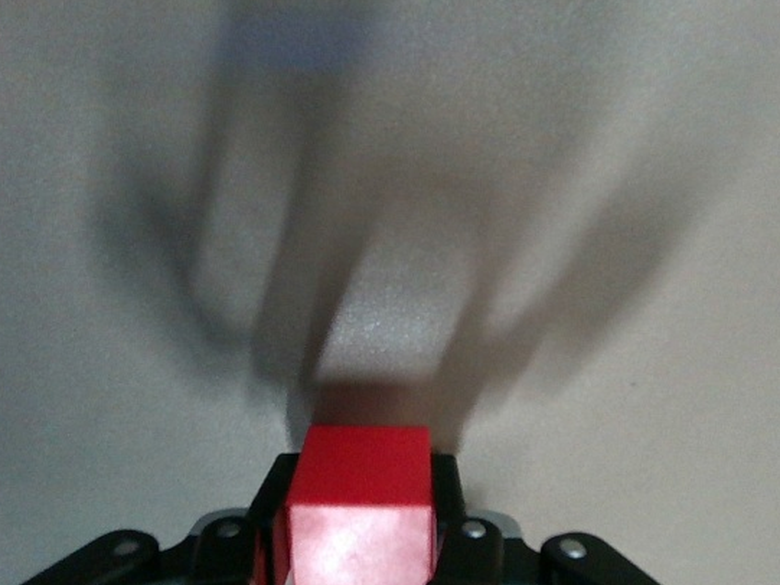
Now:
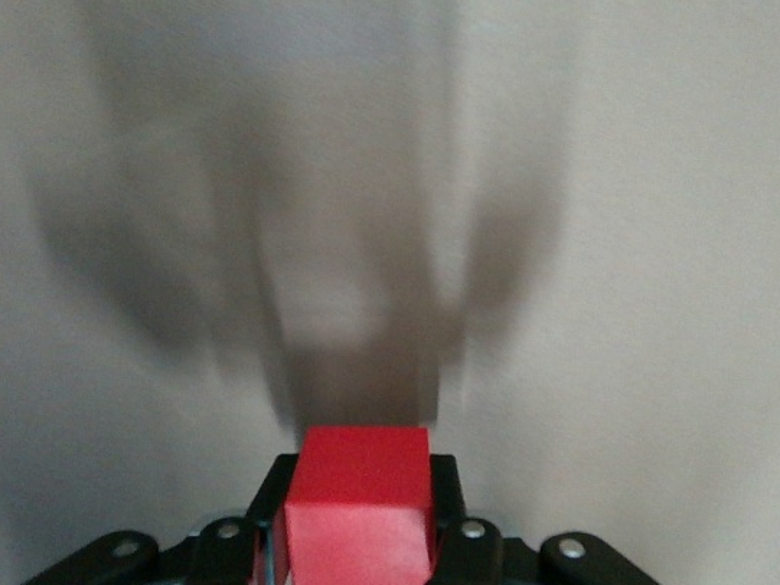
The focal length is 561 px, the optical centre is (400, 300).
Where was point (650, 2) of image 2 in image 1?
out of view
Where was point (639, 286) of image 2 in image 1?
[753, 358]
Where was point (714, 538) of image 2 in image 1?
out of view
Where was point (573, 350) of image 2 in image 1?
[652, 395]
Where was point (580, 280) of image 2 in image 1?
[701, 329]
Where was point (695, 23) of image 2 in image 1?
out of view
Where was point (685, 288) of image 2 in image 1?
out of view
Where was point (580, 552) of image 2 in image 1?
on the gripper
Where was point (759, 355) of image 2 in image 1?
out of view
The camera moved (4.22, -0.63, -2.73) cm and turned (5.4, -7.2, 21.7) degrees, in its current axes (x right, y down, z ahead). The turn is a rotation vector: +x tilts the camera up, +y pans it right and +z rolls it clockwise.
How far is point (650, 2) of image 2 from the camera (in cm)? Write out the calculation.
In image 1: out of view, so can't triangulate
Estimated depth ≈ 13.0 cm
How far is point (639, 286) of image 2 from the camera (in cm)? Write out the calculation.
In image 1: (753, 358)
Lens distortion: small
With the camera's turn undone = (753, 358) rotated by (-5.4, 7.2, -21.7) degrees = (867, 256)
Parallax in x = 867 - 639 = 228 px
Pixels from centre = 867 - 400 = 467 px
Depth = (focal length × move right - pixels from centre × move ahead) / parallax = (561 × 4.22 - 467 × (-2.73)) / 228 = (2367.42 - (-1274.91)) / 228 = 3642.33 / 228 = 16.0 cm
